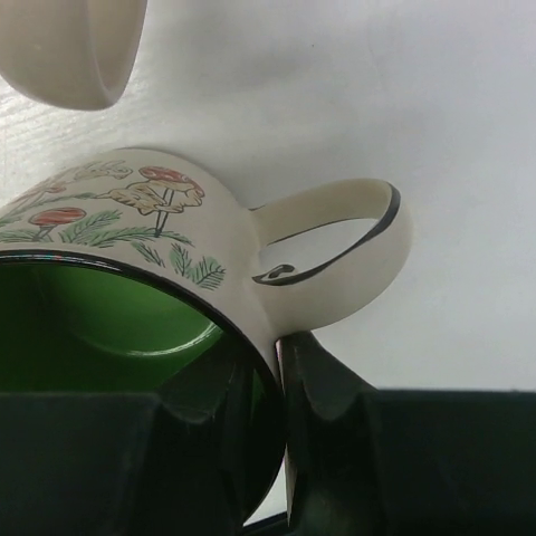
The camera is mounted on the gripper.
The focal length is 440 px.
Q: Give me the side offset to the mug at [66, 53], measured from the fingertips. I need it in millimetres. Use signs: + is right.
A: -30
